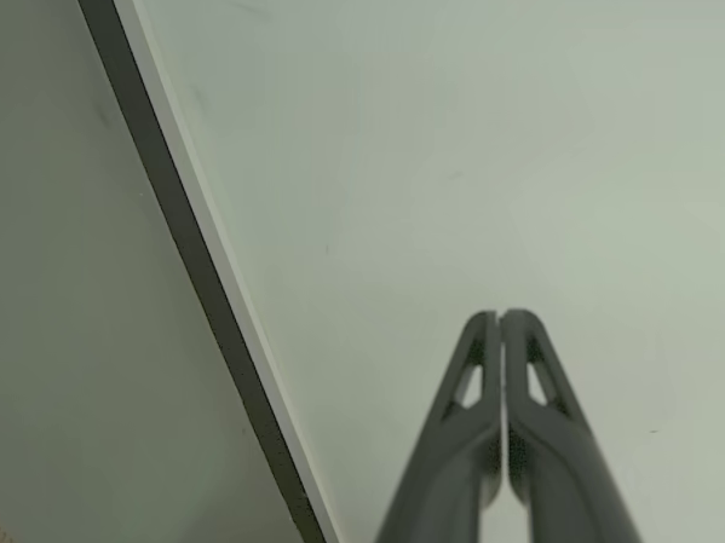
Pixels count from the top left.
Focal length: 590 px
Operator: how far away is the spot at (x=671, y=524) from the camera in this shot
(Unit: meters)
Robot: About 0.830 m from the camera.
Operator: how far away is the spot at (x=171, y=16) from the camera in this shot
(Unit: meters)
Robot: About 0.687 m from the camera.
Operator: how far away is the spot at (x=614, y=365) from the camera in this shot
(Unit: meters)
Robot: About 0.735 m from the camera.
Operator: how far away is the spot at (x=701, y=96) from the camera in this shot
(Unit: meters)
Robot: About 0.563 m from the camera.
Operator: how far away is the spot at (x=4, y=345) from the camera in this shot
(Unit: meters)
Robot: About 0.603 m from the camera.
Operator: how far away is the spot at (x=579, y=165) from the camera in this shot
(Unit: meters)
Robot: About 0.633 m from the camera.
